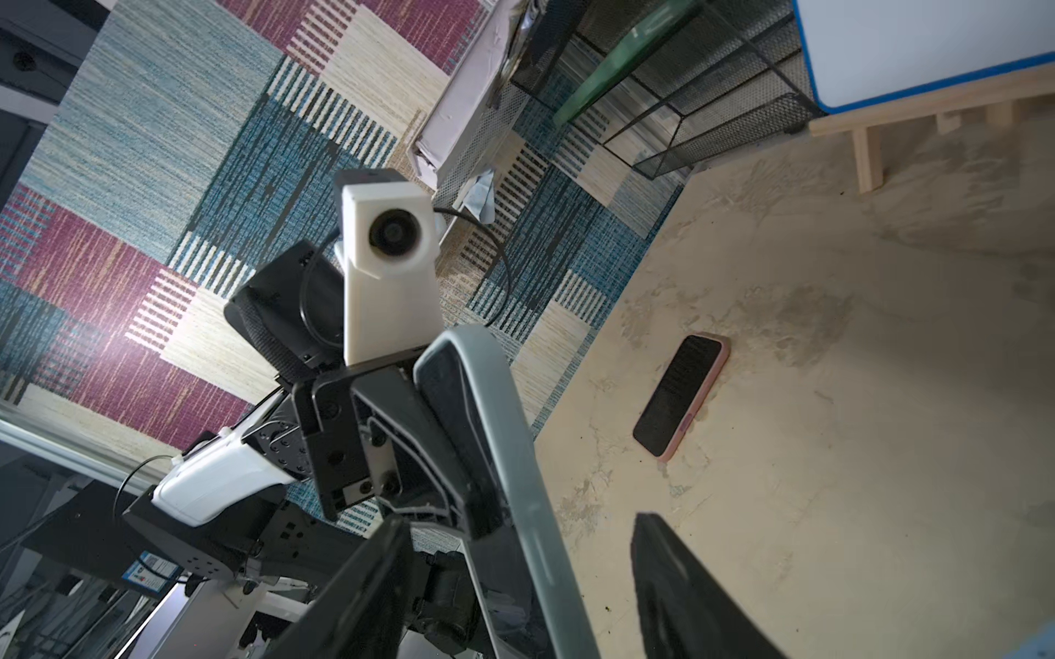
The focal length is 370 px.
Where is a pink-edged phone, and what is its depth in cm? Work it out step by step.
Position in the image: (701, 355)
Edges: (648, 450), (713, 335)
Apparent size = √((713 - 648)² + (450 - 335)²) = 132 px
True size ≈ 15.4 cm
Depth = focal length × true size / apparent size = 370 × 15.4 / 132 = 43.2 cm
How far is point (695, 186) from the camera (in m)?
0.709
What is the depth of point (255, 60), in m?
0.618
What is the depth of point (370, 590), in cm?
7.2
